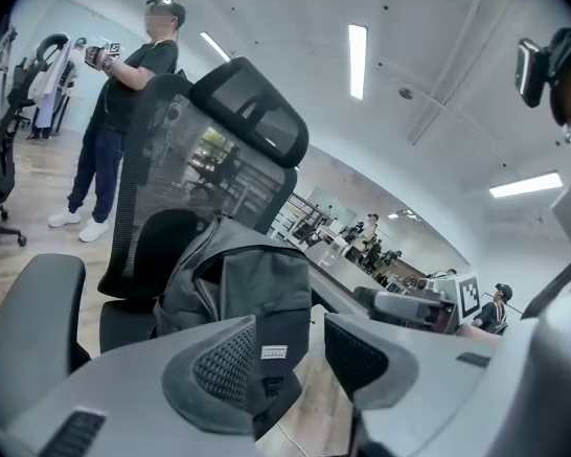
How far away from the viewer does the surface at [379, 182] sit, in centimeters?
291.2 cm
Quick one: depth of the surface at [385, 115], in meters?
2.503 m
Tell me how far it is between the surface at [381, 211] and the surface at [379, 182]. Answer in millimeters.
1451 mm
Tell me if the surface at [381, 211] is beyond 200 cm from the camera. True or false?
true
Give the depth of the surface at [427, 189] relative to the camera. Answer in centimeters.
251.2 cm
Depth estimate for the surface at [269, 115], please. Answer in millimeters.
403 mm
